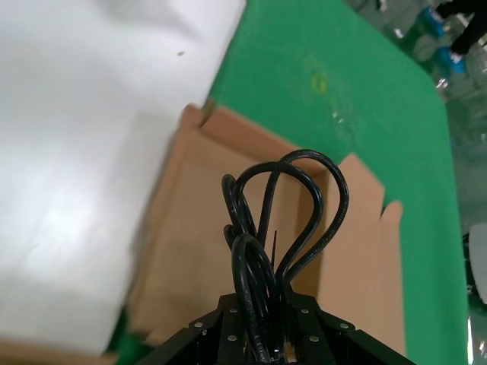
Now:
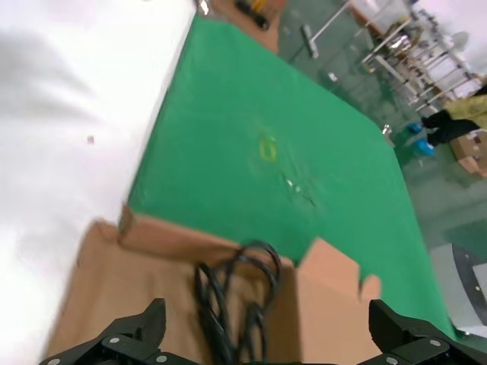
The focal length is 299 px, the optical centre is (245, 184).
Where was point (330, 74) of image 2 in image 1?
[397, 30]
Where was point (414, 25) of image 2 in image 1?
out of view
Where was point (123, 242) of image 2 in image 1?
[203, 127]
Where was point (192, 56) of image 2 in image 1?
out of view
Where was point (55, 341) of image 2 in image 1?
[166, 169]
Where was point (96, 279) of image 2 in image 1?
[185, 148]
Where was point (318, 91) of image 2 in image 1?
[375, 37]
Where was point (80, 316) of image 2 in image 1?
[176, 166]
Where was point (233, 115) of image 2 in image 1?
[292, 49]
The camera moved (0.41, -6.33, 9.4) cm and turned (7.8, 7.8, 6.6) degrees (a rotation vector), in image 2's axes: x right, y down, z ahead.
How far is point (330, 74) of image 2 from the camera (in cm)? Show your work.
Match in image 1: (397, 30)
Lens distortion: small
Without the rotation = (397, 30) rotated by (-7.8, -7.8, -6.6) degrees = (328, 73)
Disparity in x = 328 - 330 = -2 px, too small to triangulate
Estimated depth ≈ 301.0 cm
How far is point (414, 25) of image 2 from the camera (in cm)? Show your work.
Match in image 1: out of view, so can't triangulate
Estimated depth ≈ 365.2 cm
